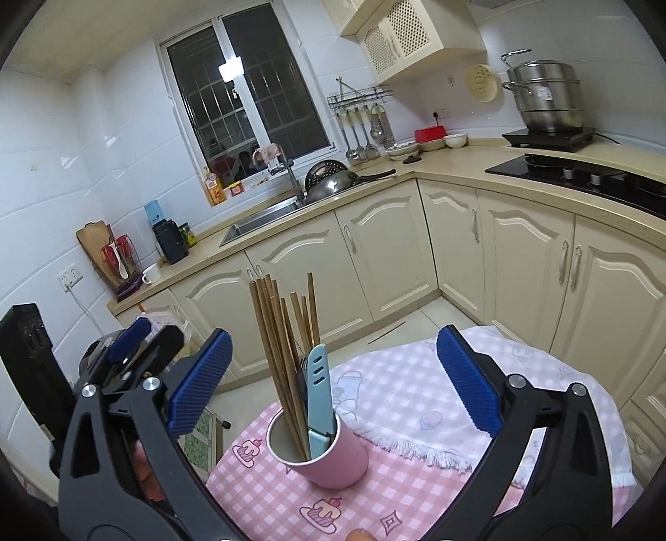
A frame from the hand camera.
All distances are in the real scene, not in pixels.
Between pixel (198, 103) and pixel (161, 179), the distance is 0.56 m.
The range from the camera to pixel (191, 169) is 1.38 m.
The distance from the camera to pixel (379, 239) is 1.22 m.
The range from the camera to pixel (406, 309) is 1.43 m.
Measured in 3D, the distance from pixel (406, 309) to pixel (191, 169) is 1.58 m.
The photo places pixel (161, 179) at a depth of 1.32 m.
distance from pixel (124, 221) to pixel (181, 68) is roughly 1.12 m
